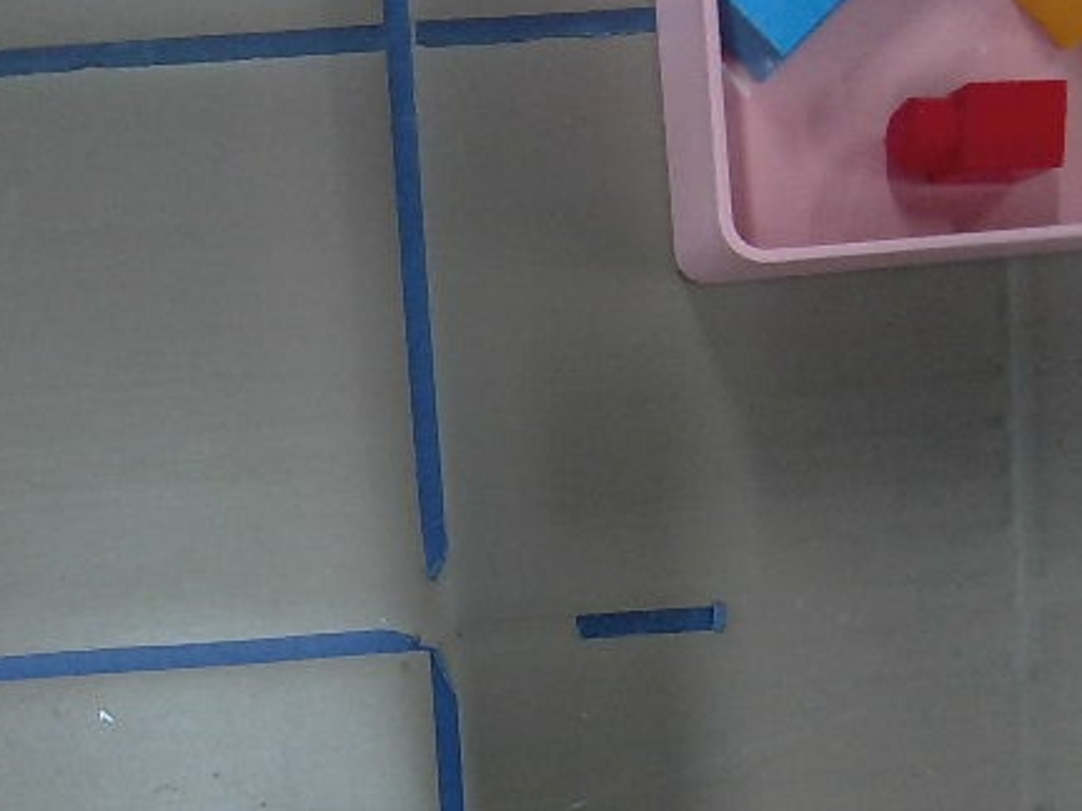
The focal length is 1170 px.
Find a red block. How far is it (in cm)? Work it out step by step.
Pixel: (995, 128)
Edge pixels: (976, 83), (976, 181)
Size in the image = 181 - 83 = 98 px
Real size ≈ 3.6 cm
Depth = focal length · real size / size in the image = 1170 · 3.6 / 98 = 43.0 cm
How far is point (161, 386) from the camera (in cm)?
47.3
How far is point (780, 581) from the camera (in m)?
0.486
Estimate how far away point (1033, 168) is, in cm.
44.6
